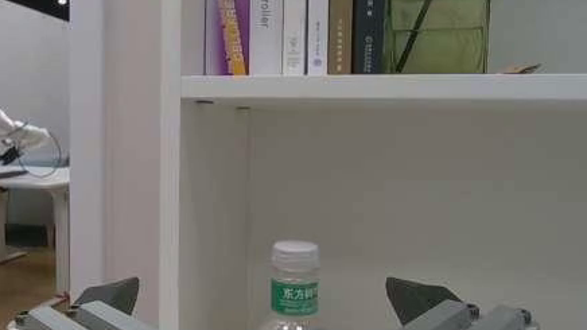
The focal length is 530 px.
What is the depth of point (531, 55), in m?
0.573
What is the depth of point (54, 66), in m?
5.180
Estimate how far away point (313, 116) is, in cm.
63.8
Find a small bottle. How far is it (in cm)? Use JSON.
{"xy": [295, 259], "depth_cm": 43.7}
